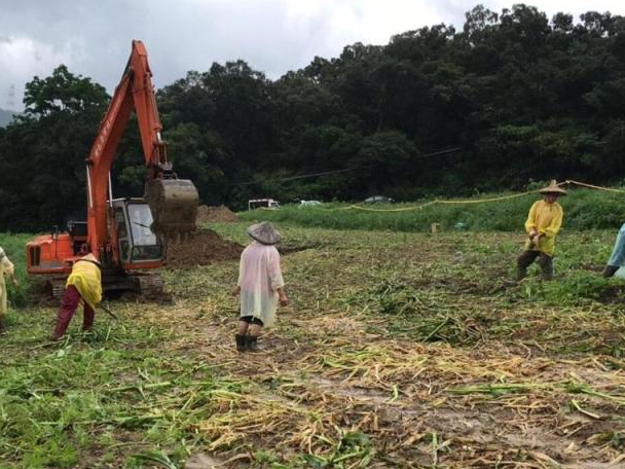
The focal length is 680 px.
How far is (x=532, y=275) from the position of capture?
32.9 feet

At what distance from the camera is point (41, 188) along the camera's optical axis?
46492mm

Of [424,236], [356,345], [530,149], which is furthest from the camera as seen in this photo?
[530,149]

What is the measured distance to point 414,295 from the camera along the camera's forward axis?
30.3ft

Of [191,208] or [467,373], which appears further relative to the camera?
[191,208]

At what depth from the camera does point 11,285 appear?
12349mm

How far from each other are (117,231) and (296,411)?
24.2ft

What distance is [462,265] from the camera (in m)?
12.0

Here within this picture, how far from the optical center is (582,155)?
40.0 m

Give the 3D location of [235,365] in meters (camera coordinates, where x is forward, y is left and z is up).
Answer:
(6.43, 0.74, -1.26)

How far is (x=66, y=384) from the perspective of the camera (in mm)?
5910

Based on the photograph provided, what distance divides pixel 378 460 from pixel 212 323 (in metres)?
5.57

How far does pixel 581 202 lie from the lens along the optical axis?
20.9 m

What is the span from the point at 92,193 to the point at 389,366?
24.8 feet

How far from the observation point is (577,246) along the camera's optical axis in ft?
45.0

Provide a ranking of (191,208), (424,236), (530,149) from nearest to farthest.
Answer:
(191,208) < (424,236) < (530,149)

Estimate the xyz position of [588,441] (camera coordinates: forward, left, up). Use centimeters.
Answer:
(408, -168, -126)

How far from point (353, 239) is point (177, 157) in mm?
28301

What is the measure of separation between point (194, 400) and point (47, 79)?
44.6m

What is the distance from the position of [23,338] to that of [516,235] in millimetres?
15037

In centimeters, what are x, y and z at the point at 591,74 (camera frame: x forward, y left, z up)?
(4437, -1783, 1017)

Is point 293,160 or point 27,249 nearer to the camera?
point 27,249

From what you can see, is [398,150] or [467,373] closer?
[467,373]
